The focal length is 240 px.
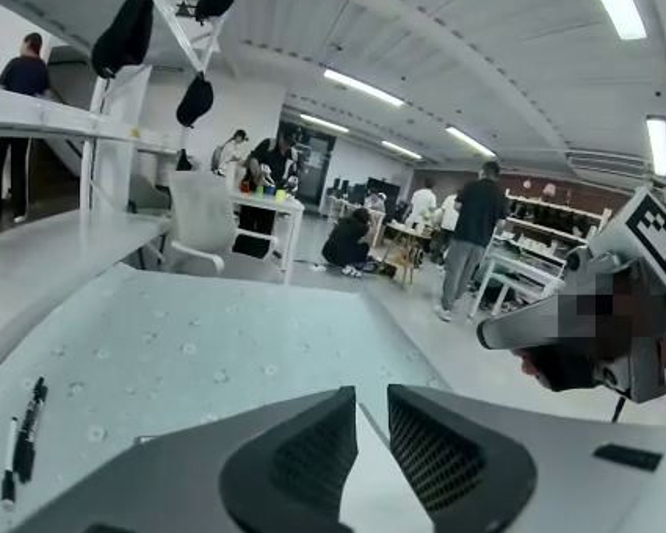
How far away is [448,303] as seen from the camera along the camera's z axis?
2352 mm

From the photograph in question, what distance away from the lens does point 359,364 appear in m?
0.420

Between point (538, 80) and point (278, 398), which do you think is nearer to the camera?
point (278, 398)

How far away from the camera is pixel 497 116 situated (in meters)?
2.680

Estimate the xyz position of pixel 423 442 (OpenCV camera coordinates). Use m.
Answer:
(0.031, 0.065, 0.070)

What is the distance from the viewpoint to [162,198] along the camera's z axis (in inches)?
68.95

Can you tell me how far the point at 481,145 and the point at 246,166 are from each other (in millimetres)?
3791

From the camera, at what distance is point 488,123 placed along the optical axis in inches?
118.35

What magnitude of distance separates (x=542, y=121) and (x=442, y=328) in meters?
3.159

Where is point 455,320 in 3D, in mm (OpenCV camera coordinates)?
(1357, 618, 2385)

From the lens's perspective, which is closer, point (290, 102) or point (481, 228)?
point (481, 228)

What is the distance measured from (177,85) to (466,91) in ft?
15.942

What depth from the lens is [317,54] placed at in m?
2.751

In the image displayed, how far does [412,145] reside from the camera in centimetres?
461.0

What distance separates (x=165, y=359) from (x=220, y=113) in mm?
4867

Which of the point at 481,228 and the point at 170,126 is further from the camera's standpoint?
the point at 170,126

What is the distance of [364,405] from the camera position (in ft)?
1.087
